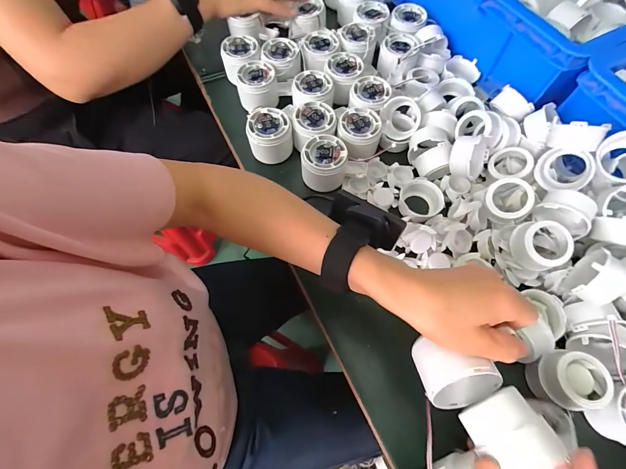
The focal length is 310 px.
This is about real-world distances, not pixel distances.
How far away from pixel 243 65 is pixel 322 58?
116 mm

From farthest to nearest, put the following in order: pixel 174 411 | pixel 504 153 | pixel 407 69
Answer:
pixel 407 69, pixel 504 153, pixel 174 411

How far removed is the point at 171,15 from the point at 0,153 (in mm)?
377

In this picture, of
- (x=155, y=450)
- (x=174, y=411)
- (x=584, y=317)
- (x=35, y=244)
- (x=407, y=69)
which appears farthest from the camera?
(x=407, y=69)

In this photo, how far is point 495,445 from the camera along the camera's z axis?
21.8cm

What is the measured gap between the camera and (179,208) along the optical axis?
0.281m

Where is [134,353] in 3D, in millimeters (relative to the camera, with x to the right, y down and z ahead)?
(-117, 78, 208)

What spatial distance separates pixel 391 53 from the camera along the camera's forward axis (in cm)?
46.4

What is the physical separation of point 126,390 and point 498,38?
1.901 ft

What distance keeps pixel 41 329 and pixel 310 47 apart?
0.472 m

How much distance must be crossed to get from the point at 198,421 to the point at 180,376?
0.140 feet

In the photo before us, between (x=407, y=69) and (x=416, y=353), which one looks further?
(x=407, y=69)

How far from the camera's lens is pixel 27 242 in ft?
0.590

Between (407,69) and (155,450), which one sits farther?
(407,69)

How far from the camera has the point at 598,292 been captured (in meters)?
0.291

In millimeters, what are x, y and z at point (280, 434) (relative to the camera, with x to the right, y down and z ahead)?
(-49, 302, 475)

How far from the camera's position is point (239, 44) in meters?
0.463

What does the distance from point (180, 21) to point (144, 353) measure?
46.4 cm

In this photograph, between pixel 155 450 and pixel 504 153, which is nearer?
pixel 155 450

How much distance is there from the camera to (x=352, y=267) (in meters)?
0.248

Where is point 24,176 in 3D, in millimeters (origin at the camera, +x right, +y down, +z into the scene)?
(-166, -34, 183)

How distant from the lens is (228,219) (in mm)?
276

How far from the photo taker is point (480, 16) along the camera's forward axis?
0.436 metres
